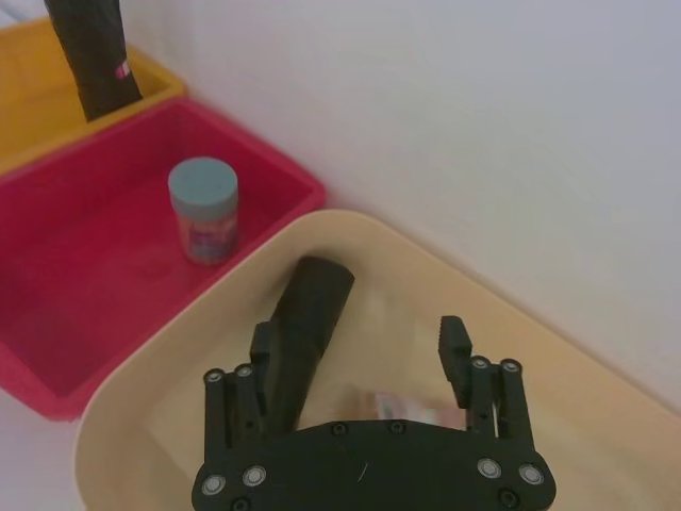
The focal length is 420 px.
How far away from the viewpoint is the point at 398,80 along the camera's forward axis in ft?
0.88

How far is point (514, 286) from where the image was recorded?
30.0cm

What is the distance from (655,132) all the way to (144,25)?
412mm

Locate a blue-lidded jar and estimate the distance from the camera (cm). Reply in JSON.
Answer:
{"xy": [208, 208], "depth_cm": 29.5}

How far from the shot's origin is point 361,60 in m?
0.28

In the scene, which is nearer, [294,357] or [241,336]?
[294,357]

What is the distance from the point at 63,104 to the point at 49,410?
36.3cm

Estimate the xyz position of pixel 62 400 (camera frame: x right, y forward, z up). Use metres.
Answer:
(-0.145, 0.215, -0.075)

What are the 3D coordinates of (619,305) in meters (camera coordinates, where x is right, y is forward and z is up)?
(0.173, 0.259, -0.031)

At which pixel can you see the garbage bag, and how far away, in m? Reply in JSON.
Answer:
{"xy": [89, 48], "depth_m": 0.319}

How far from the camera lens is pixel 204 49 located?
0.35m

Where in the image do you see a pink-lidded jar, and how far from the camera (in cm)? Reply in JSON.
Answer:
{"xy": [399, 408], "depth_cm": 29.8}

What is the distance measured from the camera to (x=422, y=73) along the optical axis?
256 millimetres

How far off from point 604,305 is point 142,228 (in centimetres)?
36.0

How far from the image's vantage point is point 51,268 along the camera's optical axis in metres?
0.33

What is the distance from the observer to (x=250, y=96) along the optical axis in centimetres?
35.5

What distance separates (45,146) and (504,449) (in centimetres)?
36.3

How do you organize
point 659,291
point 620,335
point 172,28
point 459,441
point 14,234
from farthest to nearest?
point 172,28, point 14,234, point 620,335, point 659,291, point 459,441

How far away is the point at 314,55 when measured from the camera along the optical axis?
0.972 ft
